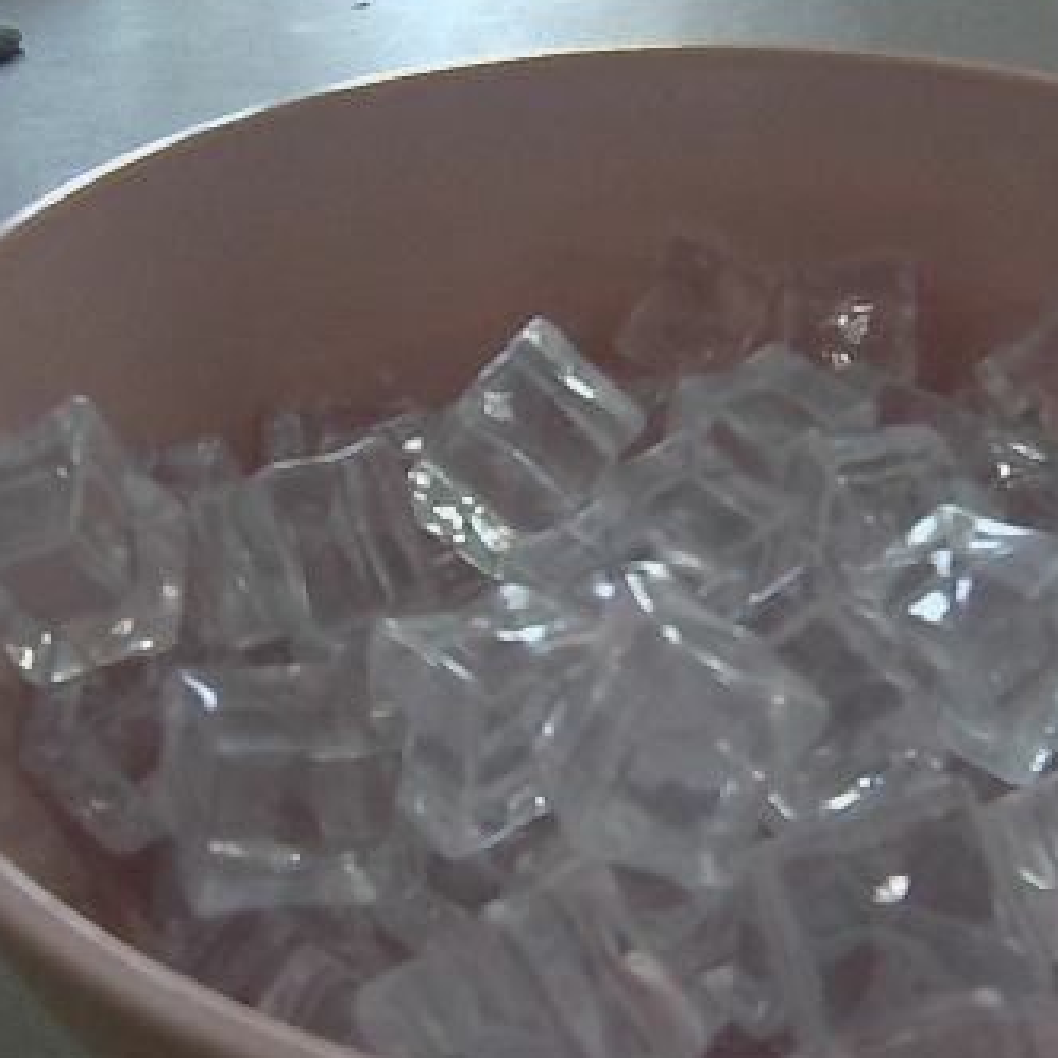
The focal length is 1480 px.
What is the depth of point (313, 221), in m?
0.23
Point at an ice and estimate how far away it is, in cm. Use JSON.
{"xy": [58, 527], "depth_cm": 17.6}
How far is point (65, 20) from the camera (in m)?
0.56
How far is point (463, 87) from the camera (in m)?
0.23
